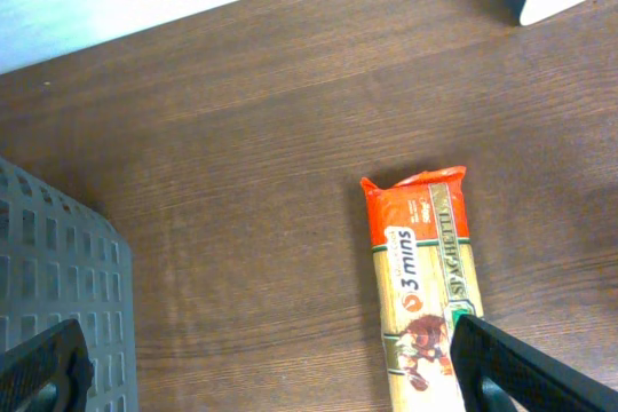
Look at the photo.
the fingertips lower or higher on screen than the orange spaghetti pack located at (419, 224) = lower
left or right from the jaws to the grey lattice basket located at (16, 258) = left
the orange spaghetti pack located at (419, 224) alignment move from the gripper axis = right: 13.0 centimeters, down: 8.5 centimeters
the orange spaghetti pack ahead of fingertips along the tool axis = 21.4 centimeters
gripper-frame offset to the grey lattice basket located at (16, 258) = left: 15.8 centimeters, down: 5.8 centimeters, forward: 12.1 centimeters
